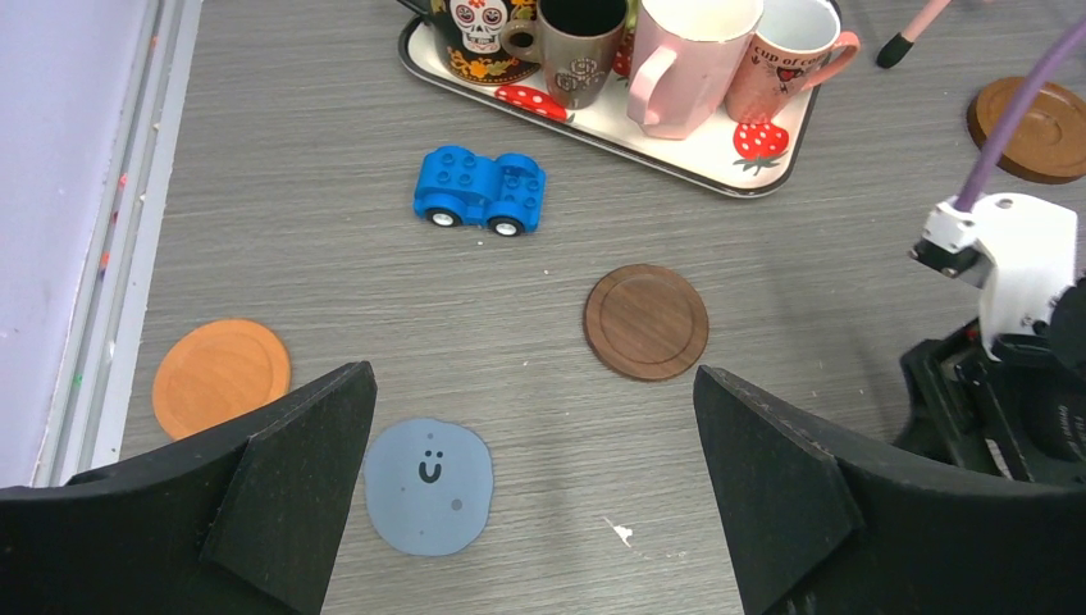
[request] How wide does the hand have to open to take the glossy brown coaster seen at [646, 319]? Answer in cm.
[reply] about 9 centimetres
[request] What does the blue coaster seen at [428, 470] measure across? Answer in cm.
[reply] about 8 centimetres
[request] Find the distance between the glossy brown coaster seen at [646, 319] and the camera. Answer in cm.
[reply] about 40 centimetres
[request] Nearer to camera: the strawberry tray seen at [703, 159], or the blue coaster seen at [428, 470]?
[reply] the blue coaster
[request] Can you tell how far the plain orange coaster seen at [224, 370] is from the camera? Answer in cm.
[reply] about 37 centimetres
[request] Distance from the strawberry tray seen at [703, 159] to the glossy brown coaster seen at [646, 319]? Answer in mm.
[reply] about 155 millimetres
